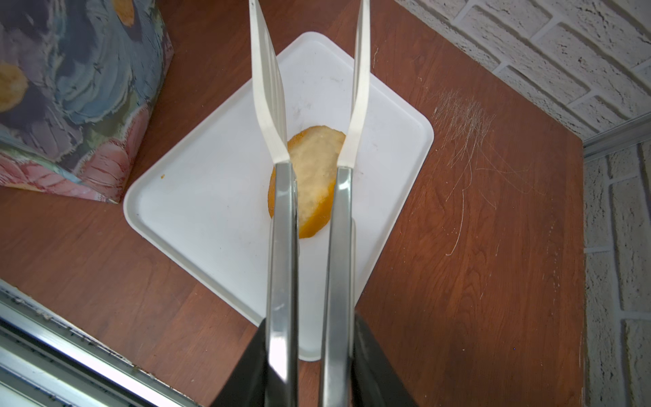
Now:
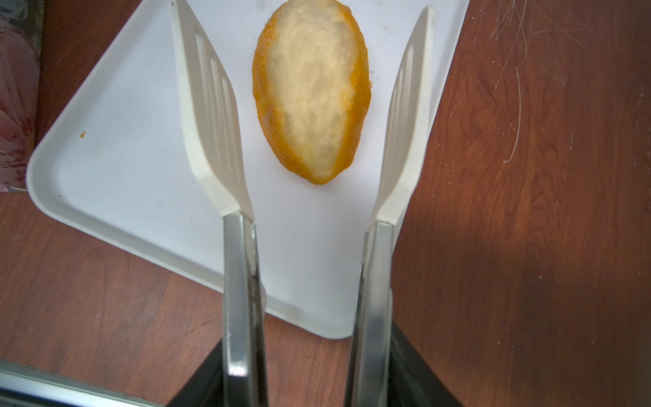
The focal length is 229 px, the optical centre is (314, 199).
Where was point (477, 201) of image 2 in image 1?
[423, 279]
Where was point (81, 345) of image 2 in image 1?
[121, 322]
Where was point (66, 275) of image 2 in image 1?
[125, 268]
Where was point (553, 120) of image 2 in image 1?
[485, 232]
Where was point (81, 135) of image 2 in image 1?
[162, 177]
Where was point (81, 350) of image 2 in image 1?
[120, 326]
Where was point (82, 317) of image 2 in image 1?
[127, 302]
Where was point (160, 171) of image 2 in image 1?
[207, 210]
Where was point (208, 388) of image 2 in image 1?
on the gripper
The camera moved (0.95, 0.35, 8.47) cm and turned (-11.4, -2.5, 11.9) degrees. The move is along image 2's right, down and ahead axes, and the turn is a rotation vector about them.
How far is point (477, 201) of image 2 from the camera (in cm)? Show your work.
Match in image 1: (423, 279)
Lens distortion: small
With the camera's turn undone = (423, 279) rotated by (11.4, 2.5, -11.9) degrees = (440, 208)
Shift in x = 440 - 477 = -37 px
Pixels from centre = 440 - 314 = 126 px
Depth = (focal length × move right - pixels from centre × move ahead) / shift = (229 × 0.95 - 126 × 8.47) / (-37) = (217.55 - 1067.22) / (-37) = -849.67 / (-37) = 23.0 cm
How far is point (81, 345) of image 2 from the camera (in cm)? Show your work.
Match in image 1: (121, 322)
Lens distortion: small, but non-square pixels can throw off triangulation
Depth ≈ 15.3 cm
